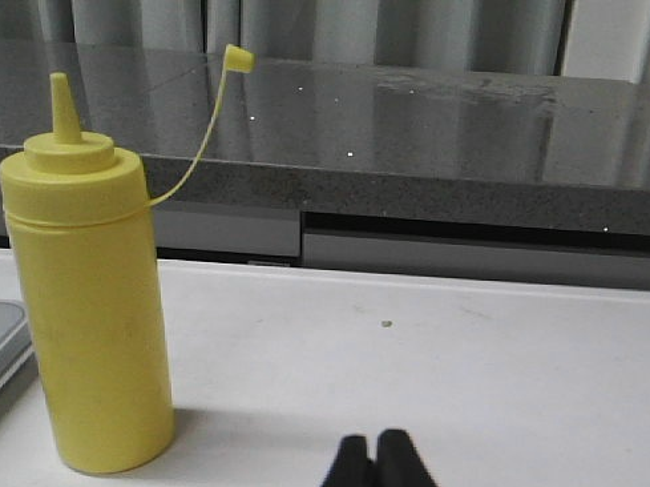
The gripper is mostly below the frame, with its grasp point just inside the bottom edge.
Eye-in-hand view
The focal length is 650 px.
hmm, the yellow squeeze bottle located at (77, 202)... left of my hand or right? Easy: left.
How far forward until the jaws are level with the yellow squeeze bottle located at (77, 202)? Still 182 millimeters.
